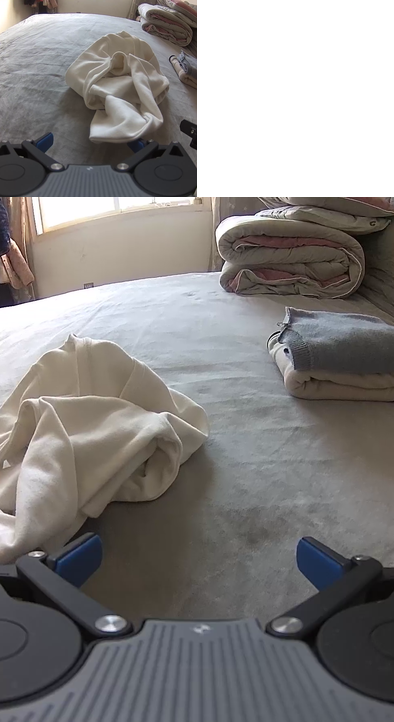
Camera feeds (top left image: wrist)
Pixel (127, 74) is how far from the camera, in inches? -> 9.4 in.
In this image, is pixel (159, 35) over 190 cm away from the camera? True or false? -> False.
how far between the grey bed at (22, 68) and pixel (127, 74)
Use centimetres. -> 33.4 cm.
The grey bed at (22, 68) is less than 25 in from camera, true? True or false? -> True.
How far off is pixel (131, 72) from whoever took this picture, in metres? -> 0.209 m.
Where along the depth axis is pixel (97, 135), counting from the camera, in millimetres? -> 136 mm.
